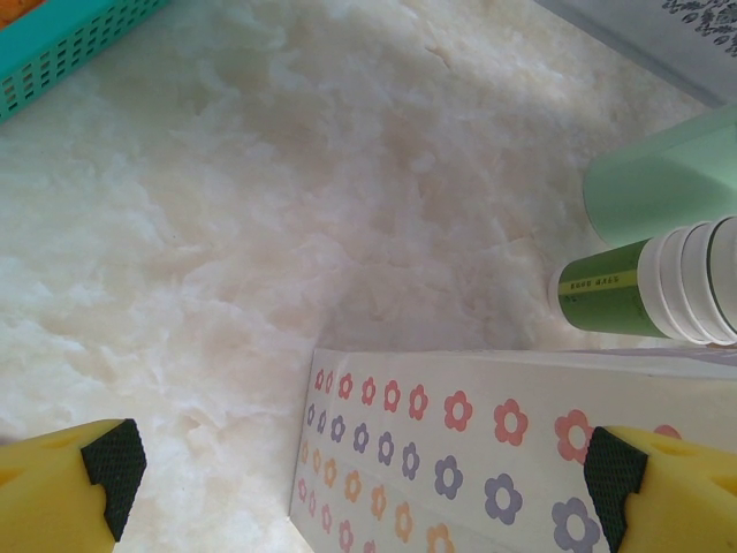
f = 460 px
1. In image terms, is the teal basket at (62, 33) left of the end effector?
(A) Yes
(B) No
(A) Yes
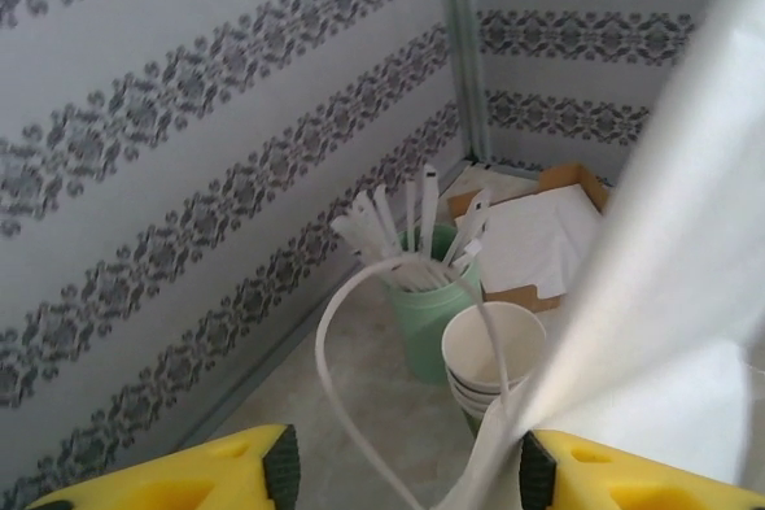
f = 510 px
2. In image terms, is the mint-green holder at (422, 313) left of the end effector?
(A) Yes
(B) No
(B) No
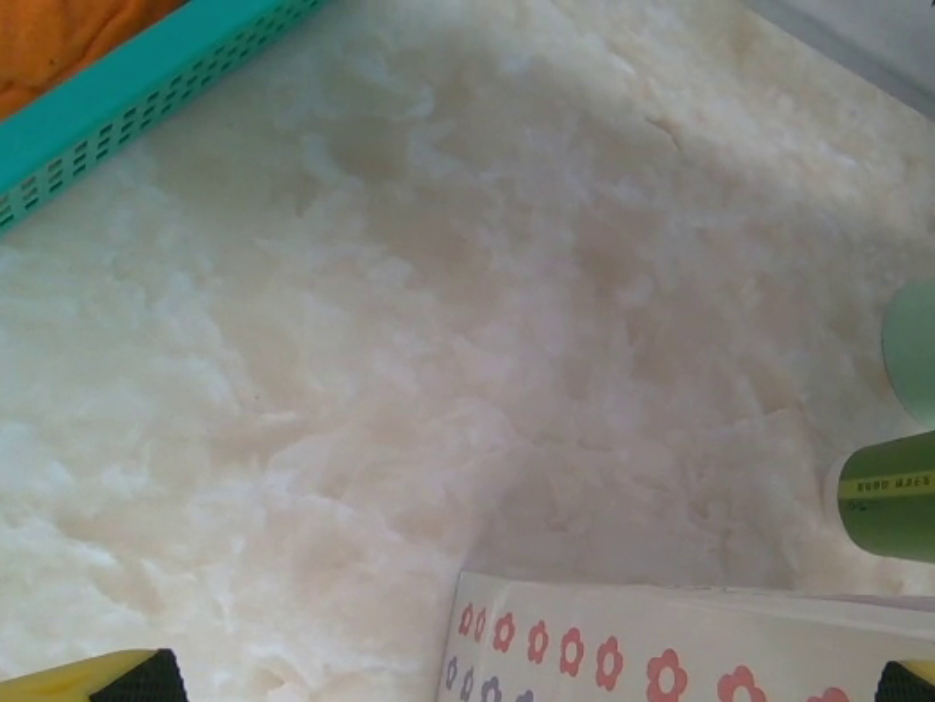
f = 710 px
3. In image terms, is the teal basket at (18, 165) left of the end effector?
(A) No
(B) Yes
(B) Yes
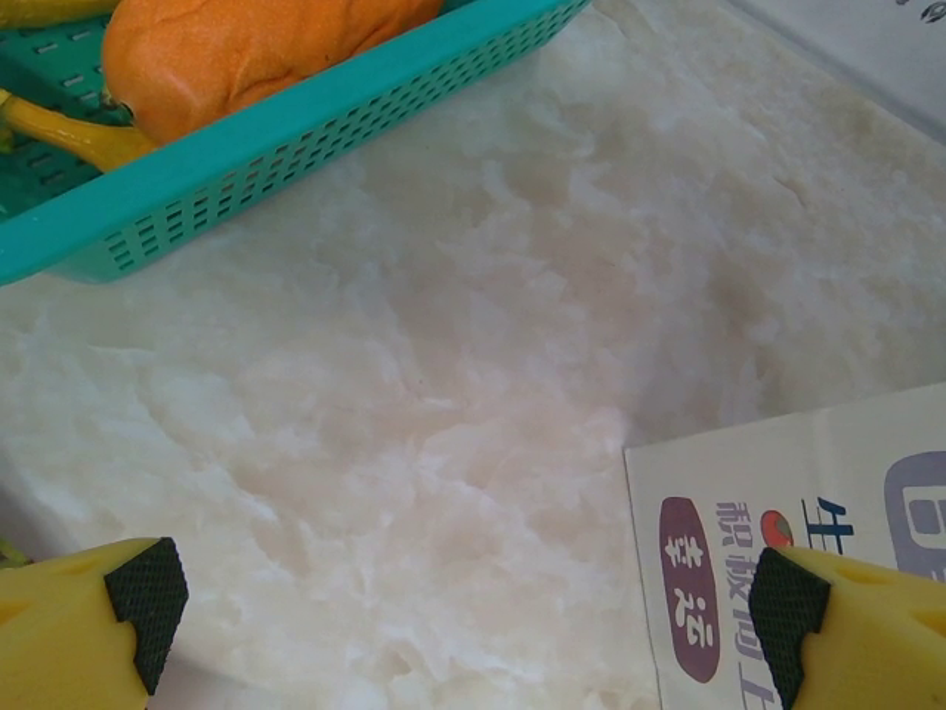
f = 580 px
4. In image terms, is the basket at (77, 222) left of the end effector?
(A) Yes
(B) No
(A) Yes
